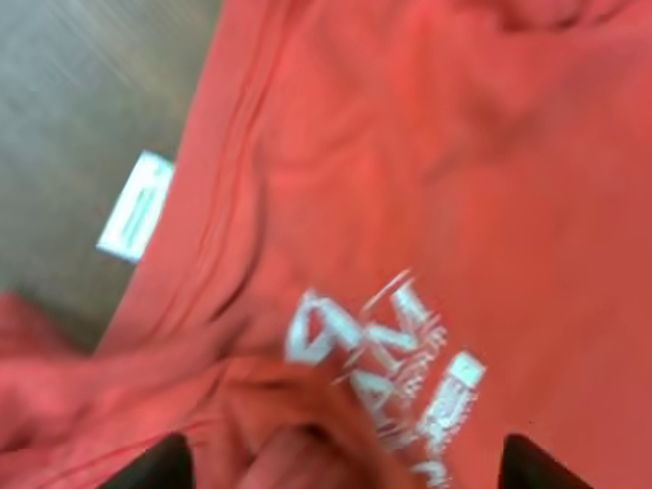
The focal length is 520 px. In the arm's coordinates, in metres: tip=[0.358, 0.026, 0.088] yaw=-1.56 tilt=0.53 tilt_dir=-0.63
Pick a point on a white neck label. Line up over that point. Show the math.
White neck label: pixel (135, 205)
Spot straight below the gripper: (256, 359)
Gap right in the picture ≈ -0.041 m
Gap up in the picture ≈ 0.054 m
Picture right, in the arm's axes = (cos(yaw), sin(yaw)) = (cos(-1.56), sin(-1.56)) = (0.011, -1.000)
Picture up, in the arm's axes = (-sin(yaw), cos(yaw)) = (1.000, 0.011)
Move = gap right × picture right + gap up × picture up = -0.041 × (0.011, -1.000) + 0.054 × (1.000, 0.011) = (0.054, 0.042) m
Target = tip + move = (0.358, 0.026) + (0.054, 0.042) = (0.412, 0.068) m
Distance to move = √(0.054² + 0.042²) = 0.068 m
Lined up already (within 0.02 m)? 0.068 ≥ 0.02, so no
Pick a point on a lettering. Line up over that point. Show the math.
Lettering: pixel (382, 365)
Spot straight below the gripper: (256, 359)
Gap right in the picture ≈ 0.050 m
Gap up in the picture ≈ -0.005 m
Picture right, in the arm's axes = (cos(yaw), sin(yaw)) = (cos(-1.56), sin(-1.56)) = (0.011, -1.000)
Picture up, in the arm's axes = (-sin(yaw), cos(yaw)) = (1.000, 0.011)
Move = gap right × picture right + gap up × picture up = 0.050 × (0.011, -1.000) + (-0.005) × (1.000, 0.011) = (-0.004, -0.050) m
Target = tip + move = (0.358, 0.026) + (-0.004, -0.050) = (0.354, -0.024) m
Distance to move = √((-0.004)² + (-0.050)²) = 0.050 m
Lined up already (within 0.02 m)? 0.050 ≥ 0.02, so no
